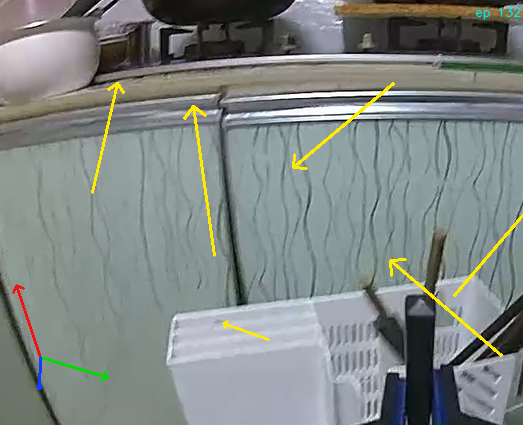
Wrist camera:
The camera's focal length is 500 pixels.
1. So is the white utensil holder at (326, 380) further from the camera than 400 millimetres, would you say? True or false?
False
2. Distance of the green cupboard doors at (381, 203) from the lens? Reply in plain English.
The green cupboard doors at (381, 203) sits about 647 millimetres away.
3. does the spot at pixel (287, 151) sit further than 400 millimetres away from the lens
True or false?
True
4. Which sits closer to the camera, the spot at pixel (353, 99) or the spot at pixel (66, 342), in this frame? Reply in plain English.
Should be the spot at pixel (353, 99).
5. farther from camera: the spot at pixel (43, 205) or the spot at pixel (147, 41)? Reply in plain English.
Farther: the spot at pixel (147, 41)
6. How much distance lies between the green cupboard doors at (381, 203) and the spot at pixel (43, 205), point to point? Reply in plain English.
Close to 514 millimetres.
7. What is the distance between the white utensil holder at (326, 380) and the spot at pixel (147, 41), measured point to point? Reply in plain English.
It comes to 965 millimetres.
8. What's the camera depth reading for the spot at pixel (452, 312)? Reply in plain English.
The spot at pixel (452, 312) sits about 375 millimetres away.
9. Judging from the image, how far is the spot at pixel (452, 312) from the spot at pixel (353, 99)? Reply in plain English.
Around 324 millimetres, point to point.
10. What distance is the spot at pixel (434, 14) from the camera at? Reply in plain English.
Depth: 714 millimetres.
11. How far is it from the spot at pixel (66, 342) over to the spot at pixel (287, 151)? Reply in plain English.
That's roughly 520 millimetres.
